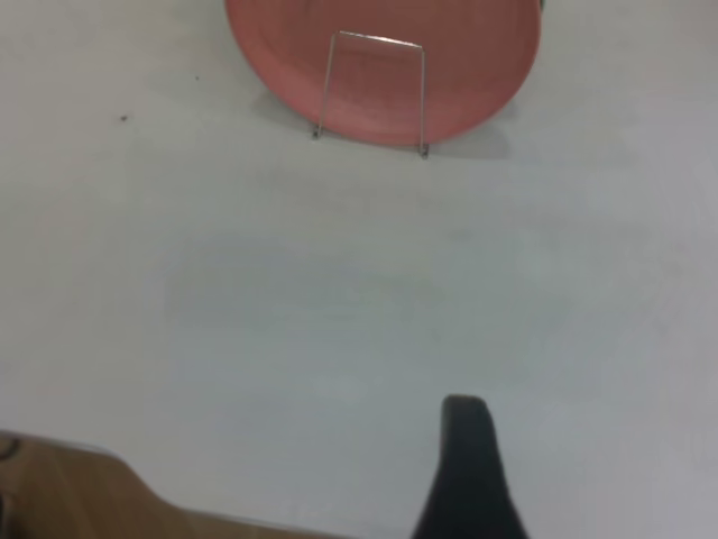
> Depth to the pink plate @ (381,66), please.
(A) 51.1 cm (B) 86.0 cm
(A) 51.1 cm
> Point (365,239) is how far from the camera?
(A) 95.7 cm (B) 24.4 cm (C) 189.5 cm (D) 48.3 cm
(D) 48.3 cm
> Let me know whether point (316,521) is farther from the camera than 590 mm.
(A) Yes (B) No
(B) No
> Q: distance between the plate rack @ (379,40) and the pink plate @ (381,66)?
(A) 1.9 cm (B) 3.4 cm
(A) 1.9 cm
